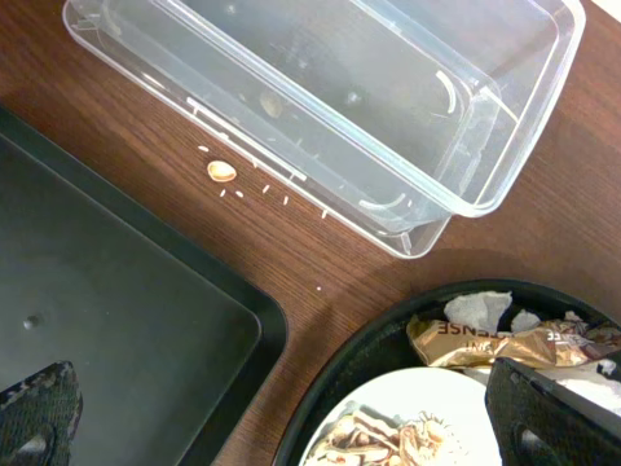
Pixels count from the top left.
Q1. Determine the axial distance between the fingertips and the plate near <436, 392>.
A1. About 13.7 cm.

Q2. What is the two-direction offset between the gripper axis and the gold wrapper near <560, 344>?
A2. The alignment correction needed for the gold wrapper near <560, 344> in gripper coordinates is 18.5 cm right and 11.9 cm down.

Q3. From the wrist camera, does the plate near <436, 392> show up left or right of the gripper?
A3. It's right for the plate near <436, 392>.

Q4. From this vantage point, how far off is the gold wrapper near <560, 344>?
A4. Around 28.1 cm.

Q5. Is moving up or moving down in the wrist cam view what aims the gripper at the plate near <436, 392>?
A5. Down, in its own frame.

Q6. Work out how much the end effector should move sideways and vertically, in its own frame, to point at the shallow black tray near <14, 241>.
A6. It's 17.4 cm left and 4.9 cm down in the gripper's frame.

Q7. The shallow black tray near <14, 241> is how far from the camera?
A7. 26.6 cm from the camera.

